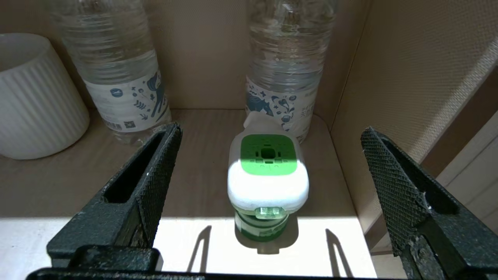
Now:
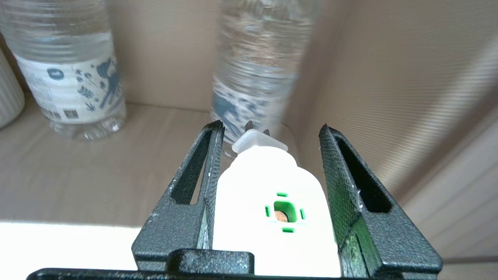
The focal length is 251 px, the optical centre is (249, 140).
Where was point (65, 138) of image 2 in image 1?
[125, 145]
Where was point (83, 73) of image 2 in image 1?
[137, 89]
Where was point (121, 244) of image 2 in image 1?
[182, 230]
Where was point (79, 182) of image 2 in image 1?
hidden
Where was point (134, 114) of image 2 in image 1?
[177, 118]
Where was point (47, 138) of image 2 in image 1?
[112, 146]
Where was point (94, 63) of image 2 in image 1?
[145, 79]
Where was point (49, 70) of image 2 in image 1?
[111, 90]
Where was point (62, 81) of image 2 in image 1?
[121, 98]
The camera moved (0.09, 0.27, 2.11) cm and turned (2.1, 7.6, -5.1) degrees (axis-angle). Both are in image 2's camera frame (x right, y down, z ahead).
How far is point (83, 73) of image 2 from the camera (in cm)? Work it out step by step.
In image 1: (137, 89)
Lens distortion: small
With the camera's turn undone = (137, 89) rotated by (-2.1, -7.6, 5.1) degrees = (101, 83)
Disparity in x = 101 - 83 = 18 px
Pixels from centre = 101 - 249 = -148 px
Depth = (focal length * move right - pixels from centre * move ahead) / disparity = (251 * 0.09 - (-148) * 2.11) / 18 = (22.59 - (-312.28)) / 18 = 334.87 / 18 = 18.6 cm
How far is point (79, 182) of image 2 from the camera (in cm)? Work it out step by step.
In image 1: hidden, so can't triangulate
Depth by eye ≈ 20.5 cm
